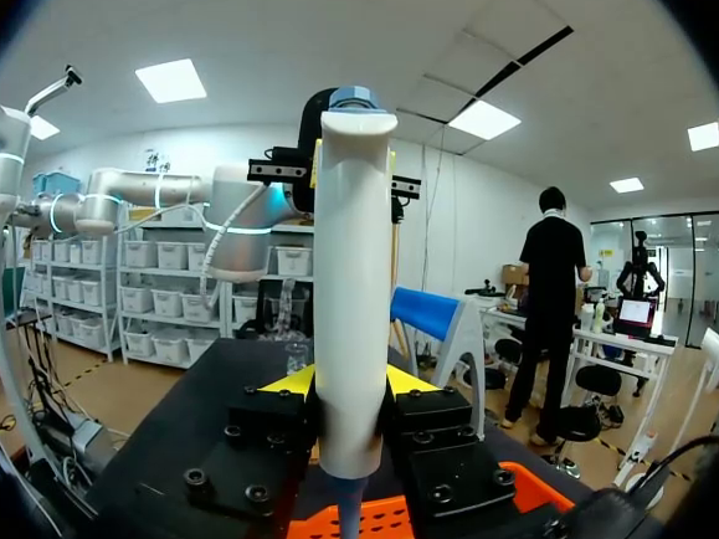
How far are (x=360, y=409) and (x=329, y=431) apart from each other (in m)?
0.017

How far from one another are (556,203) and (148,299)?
3.239m

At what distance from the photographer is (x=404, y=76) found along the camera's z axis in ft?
5.564

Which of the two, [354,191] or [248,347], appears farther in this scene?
[248,347]

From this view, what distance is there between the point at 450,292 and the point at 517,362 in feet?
5.184

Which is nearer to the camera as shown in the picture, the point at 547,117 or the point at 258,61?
the point at 258,61

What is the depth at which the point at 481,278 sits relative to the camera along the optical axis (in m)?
3.156

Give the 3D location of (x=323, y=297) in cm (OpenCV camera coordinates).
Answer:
(-1.1, 0.9, 8.0)

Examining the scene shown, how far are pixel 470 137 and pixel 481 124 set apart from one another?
0.368m

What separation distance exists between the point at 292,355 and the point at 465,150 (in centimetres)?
326.0

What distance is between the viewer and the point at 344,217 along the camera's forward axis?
0.245 ft

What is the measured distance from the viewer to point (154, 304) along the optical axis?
1753 millimetres

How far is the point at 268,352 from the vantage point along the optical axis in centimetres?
83.5

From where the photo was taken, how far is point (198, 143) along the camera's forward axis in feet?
7.496

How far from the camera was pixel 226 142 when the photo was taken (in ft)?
7.783

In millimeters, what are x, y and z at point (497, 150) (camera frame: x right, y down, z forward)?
(1761, -1505, 2759)

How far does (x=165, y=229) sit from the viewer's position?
2137mm

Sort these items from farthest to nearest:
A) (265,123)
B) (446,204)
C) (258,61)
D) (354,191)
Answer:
(446,204) → (265,123) → (258,61) → (354,191)

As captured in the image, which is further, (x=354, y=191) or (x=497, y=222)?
(x=497, y=222)

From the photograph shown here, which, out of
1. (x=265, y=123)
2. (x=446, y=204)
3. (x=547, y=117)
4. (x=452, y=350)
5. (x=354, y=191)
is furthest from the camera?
(x=446, y=204)

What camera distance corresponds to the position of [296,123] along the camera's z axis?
253.1 cm

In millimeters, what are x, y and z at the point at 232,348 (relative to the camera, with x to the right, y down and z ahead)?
(-446, 279, 820)

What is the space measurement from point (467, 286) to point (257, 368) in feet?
9.611
